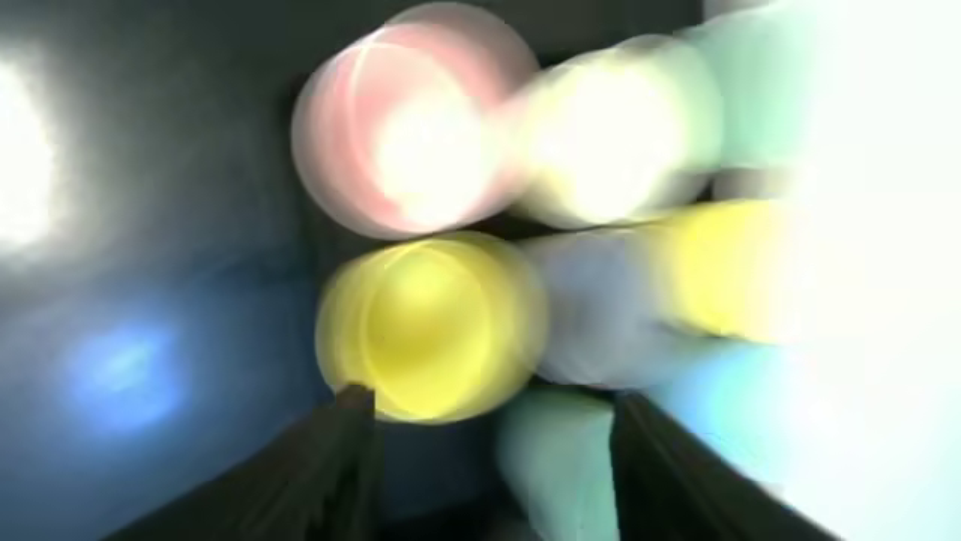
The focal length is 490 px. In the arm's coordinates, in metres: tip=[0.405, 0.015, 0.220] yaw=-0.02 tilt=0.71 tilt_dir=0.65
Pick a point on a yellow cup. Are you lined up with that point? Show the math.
Yellow cup: pixel (428, 325)
Going straight down, the gripper lands at: (293, 320)
Error right in the picture ≈ 0.040 m
Error up in the picture ≈ 0.007 m
Picture right, in the arm's axes = (cos(yaw), sin(yaw)) = (cos(-0.02), sin(-0.02)) = (1.000, -0.020)
Picture up, in the arm's axes = (-sin(yaw), cos(yaw)) = (0.020, 1.000)
Move = error right × picture right + error up × picture up = 0.040 × (1.000, -0.020) + 0.007 × (0.020, 1.000) = (0.040, 0.006) m
New position = tip + move = (0.405, 0.015) + (0.040, 0.006) = (0.445, 0.021) m
Distance to move = √(0.040² + 0.006²) = 0.040 m
Lined up (within 0.02 m)? 0.040 ≥ 0.02, so no
